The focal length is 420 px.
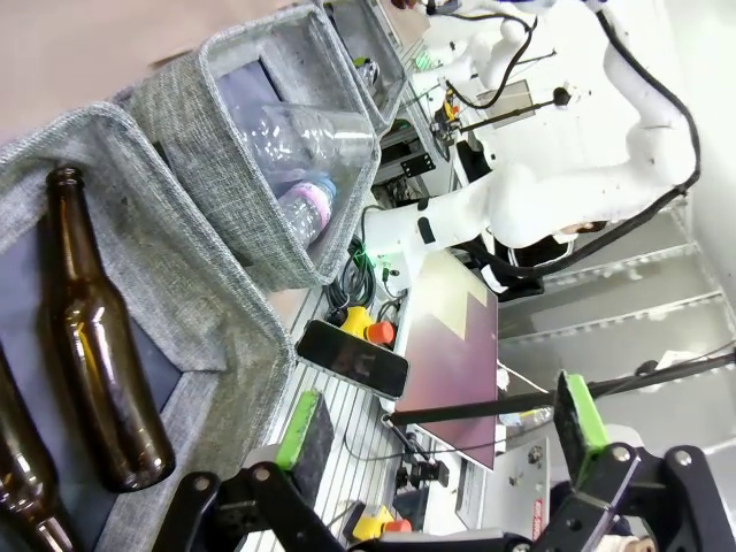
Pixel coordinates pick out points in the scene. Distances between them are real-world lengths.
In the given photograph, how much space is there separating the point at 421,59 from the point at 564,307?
7.268ft

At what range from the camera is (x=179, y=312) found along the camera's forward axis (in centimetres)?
28.5

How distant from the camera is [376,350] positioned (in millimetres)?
602

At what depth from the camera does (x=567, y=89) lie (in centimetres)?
189.7

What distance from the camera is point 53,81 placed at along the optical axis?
0.22 m

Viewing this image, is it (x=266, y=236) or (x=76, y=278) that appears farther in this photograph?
(x=266, y=236)

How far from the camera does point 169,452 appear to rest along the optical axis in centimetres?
21.3

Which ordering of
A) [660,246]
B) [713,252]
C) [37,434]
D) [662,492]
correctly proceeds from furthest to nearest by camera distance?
[660,246], [713,252], [37,434], [662,492]

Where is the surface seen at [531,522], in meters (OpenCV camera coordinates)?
(0.379, 0.558, 0.806)

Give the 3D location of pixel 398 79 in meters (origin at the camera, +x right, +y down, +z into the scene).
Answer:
(0.060, -0.406, 0.771)

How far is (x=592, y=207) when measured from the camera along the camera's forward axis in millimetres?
681

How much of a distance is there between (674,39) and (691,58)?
242 millimetres

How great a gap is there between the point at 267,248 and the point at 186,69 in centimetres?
14.5

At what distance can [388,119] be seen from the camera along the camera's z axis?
0.60 meters

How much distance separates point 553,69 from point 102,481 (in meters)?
3.20

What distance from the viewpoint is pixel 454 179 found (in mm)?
2018

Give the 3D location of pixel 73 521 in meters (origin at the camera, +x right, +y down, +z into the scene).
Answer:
(-0.181, 0.147, 0.178)

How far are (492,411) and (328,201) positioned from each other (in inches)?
15.54

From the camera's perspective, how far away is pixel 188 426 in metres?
0.27

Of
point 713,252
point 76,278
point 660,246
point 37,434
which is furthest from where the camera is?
point 660,246

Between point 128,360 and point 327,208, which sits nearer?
point 128,360

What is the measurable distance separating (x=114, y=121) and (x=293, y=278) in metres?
0.18

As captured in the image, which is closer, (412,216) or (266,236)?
(266,236)
